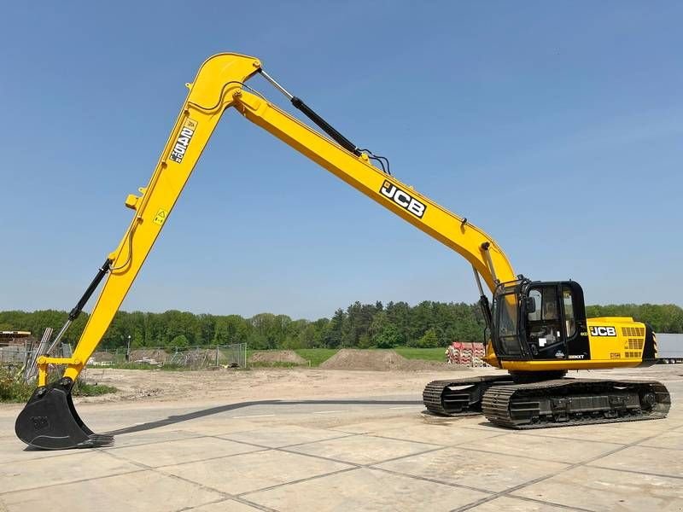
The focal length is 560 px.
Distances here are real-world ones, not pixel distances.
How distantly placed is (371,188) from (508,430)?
226 inches

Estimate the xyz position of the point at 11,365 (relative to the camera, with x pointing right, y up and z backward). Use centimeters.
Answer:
(-1259, -419, -2148)

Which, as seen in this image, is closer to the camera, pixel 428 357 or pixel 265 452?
pixel 265 452

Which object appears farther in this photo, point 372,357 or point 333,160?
point 372,357

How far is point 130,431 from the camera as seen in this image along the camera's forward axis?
1180cm

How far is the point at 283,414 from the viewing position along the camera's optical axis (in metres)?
14.7

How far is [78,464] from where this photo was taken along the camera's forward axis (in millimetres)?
8109

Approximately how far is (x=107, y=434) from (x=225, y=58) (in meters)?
8.07

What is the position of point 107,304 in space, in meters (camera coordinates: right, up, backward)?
(-4.24, -0.87, -10.18)

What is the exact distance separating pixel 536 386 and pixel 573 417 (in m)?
1.33

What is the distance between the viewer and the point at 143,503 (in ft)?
19.8

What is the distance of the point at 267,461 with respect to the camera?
320 inches

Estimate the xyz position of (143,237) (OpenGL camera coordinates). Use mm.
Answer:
(-3725, 346, -10609)

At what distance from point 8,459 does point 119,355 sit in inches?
2254

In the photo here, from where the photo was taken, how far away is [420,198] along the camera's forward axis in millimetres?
12711

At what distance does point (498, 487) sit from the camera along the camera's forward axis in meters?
6.51

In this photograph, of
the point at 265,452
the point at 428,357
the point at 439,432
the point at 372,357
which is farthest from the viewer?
the point at 428,357

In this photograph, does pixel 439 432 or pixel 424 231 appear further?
pixel 424 231

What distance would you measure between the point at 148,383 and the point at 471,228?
20.8 metres

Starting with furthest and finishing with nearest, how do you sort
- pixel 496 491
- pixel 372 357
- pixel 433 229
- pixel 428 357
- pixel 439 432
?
pixel 428 357, pixel 372 357, pixel 433 229, pixel 439 432, pixel 496 491

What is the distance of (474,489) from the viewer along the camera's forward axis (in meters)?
6.46

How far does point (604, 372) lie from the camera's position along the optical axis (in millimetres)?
43594

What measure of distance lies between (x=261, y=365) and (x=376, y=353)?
9.69 meters
